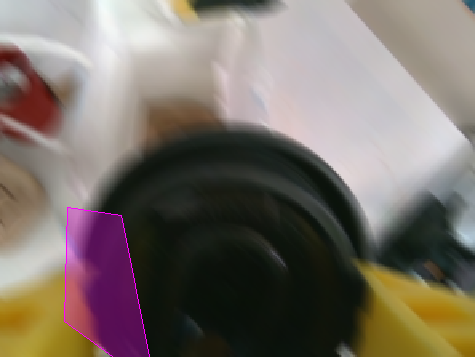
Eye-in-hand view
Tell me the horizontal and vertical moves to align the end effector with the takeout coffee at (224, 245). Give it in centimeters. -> left by 0.1 centimetres / up by 1.7 centimetres
